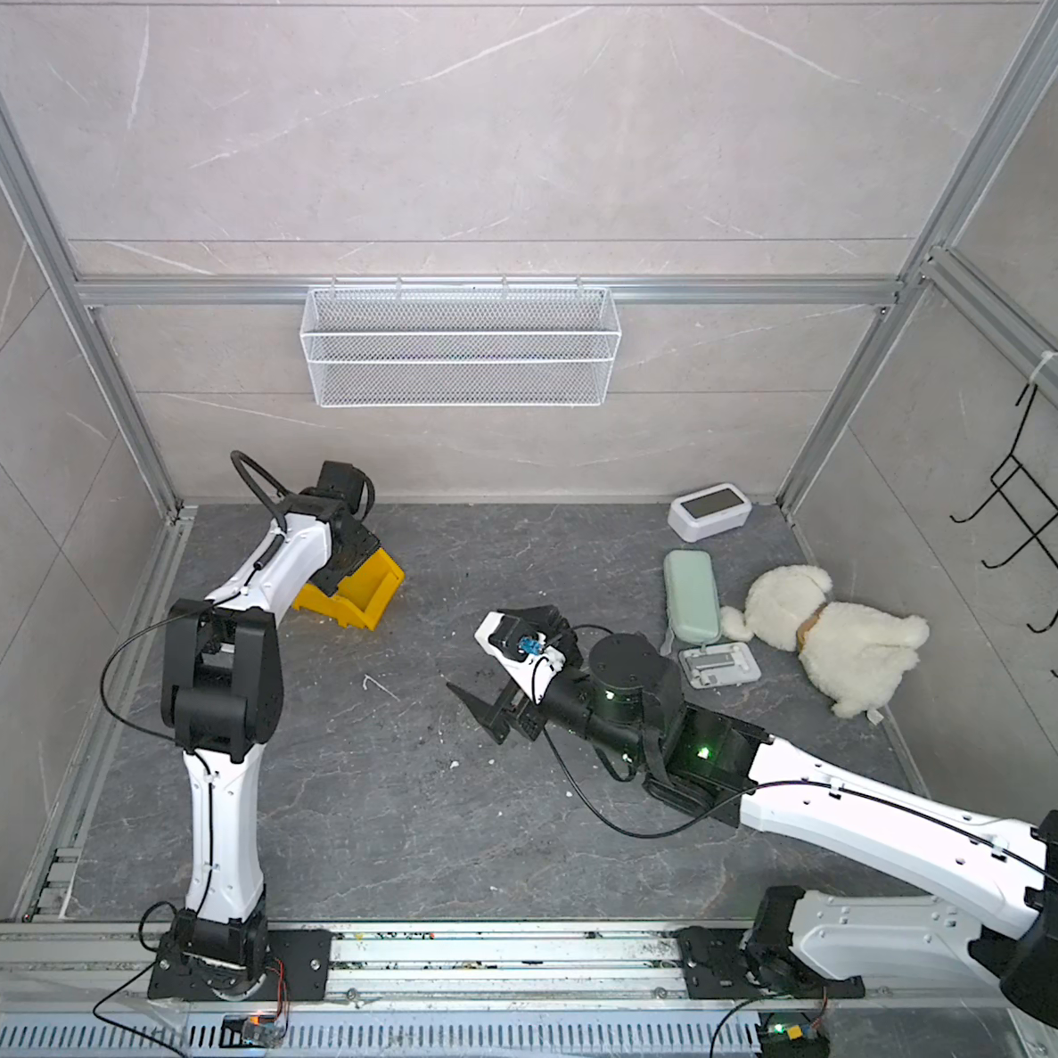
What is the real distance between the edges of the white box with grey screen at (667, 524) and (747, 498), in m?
0.16
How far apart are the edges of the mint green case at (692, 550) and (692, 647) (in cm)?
17.9
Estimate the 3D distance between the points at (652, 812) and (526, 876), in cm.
19.2
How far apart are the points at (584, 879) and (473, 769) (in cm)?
19.6
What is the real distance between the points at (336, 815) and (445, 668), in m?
0.27
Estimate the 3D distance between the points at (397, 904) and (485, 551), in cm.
58.5
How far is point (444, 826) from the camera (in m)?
0.86
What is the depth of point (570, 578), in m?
1.13
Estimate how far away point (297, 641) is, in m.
1.04
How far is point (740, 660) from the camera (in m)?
0.99
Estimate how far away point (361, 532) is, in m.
0.94
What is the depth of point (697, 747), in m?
0.54
